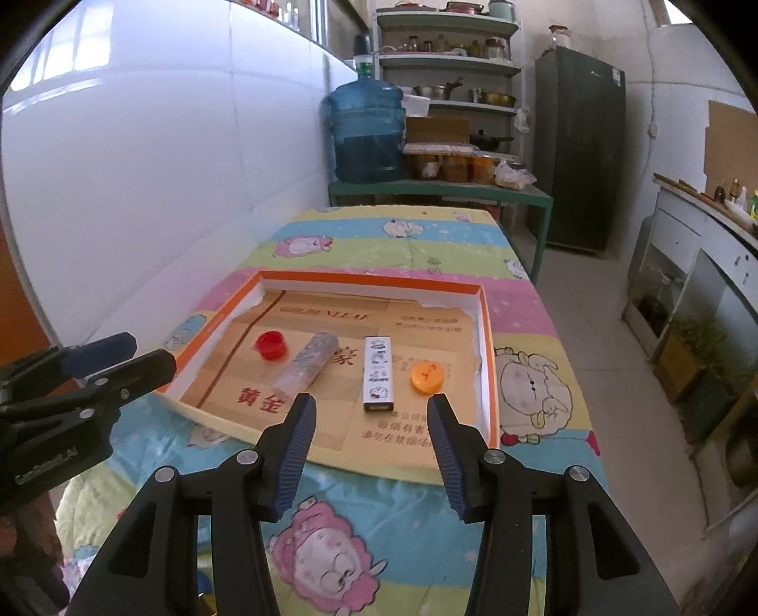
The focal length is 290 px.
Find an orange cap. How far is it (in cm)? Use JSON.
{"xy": [428, 378], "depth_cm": 24.6}
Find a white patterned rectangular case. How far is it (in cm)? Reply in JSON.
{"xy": [378, 373], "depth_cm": 25.2}
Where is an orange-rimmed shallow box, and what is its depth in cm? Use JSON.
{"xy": [491, 360], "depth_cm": 23.6}
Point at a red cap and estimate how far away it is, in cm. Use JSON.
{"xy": [271, 345], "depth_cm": 28.5}
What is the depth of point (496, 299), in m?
0.362
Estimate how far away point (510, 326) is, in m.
0.317
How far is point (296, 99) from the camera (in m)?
0.617
